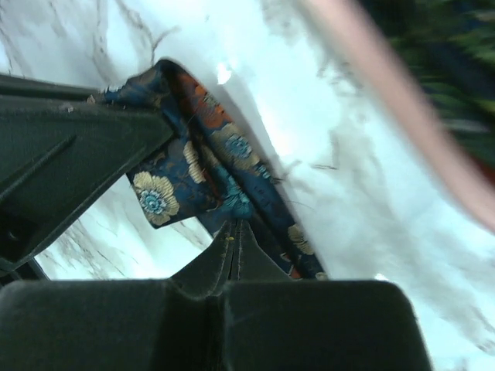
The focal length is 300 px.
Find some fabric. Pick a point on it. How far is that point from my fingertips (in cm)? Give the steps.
Where the fingertips would meet: pixel (237, 227), depth ≈ 14.9 cm
Fabric: pixel (206, 174), depth ≈ 13.4 cm
Forward = object depth - fingertip depth = 13.4 - 14.9 = -1.5 cm
Right of the fingertips ≈ -1.3 cm
Down from the fingertips ≈ -2.5 cm
Straight-line distance = √(forward² + right² + down²) = √((-1.5)² + (-1.3)² + (-2.5)²) = 3.2 cm
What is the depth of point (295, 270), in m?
0.157
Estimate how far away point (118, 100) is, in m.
0.119
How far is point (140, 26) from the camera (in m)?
0.156
